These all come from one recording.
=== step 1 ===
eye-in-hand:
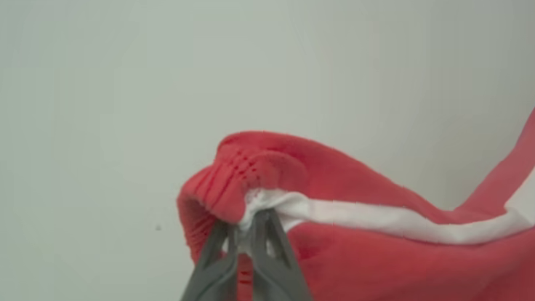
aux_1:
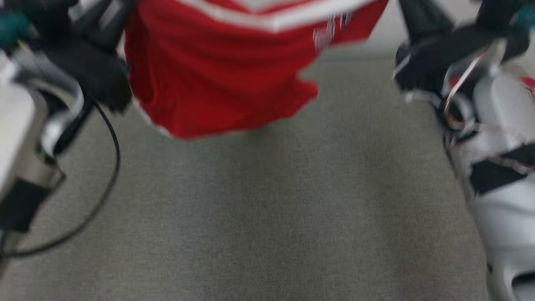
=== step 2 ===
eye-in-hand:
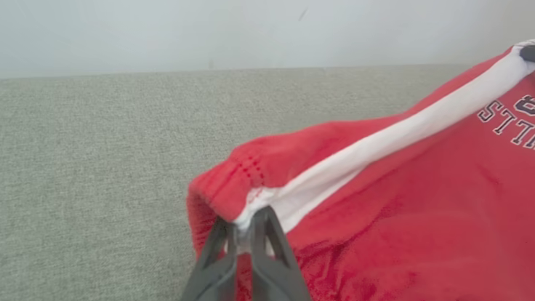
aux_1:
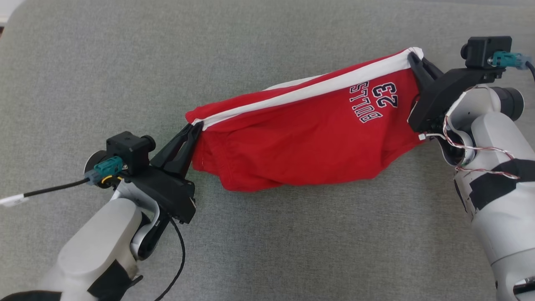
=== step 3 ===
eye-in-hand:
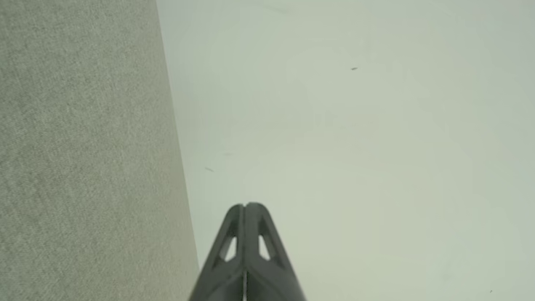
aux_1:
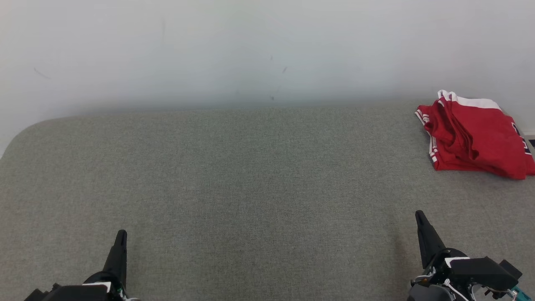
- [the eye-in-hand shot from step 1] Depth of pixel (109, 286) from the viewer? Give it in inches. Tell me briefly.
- Depth: 17.1 inches.
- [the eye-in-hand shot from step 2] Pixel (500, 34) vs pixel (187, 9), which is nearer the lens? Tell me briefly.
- Pixel (187, 9), by the look of it.
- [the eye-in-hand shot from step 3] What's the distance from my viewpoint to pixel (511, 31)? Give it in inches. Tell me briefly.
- 18.7 inches or so.
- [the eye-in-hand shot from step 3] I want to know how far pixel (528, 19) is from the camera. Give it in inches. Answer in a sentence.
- I'd estimate 18.5 inches.
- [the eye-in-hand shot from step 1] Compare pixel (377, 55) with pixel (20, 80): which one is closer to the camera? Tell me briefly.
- Pixel (20, 80), I think.
